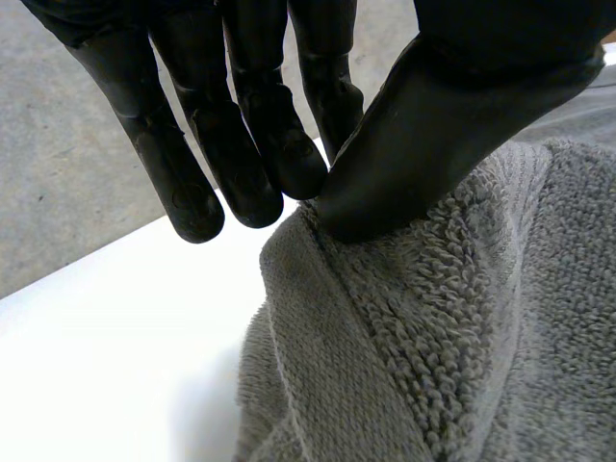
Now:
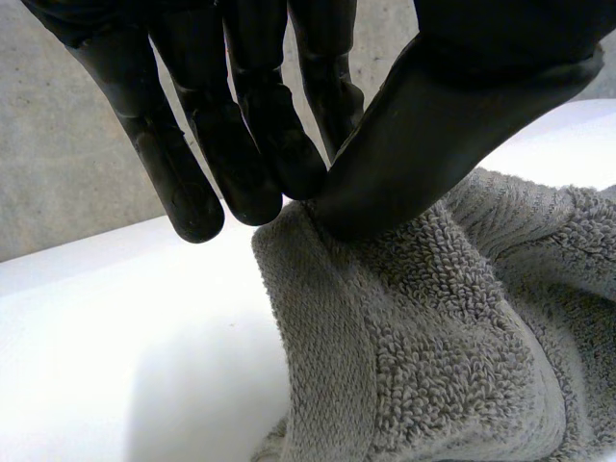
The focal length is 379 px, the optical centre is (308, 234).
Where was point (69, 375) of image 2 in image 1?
out of view
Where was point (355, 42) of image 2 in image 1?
hidden
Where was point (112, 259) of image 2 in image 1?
out of view
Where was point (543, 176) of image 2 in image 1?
hidden
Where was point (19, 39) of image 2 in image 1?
out of view
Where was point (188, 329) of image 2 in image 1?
[19, 435]
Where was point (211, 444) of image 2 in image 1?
out of view
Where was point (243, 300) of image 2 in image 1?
[94, 375]
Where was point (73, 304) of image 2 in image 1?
out of view
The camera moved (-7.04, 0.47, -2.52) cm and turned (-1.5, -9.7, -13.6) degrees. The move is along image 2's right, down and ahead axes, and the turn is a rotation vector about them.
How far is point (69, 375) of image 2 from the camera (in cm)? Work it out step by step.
In image 1: out of view, so can't triangulate
Depth by eye ≈ 26.9 cm
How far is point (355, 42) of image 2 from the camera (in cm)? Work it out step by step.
In image 1: hidden, so can't triangulate
Depth by eye ≈ 63.9 cm
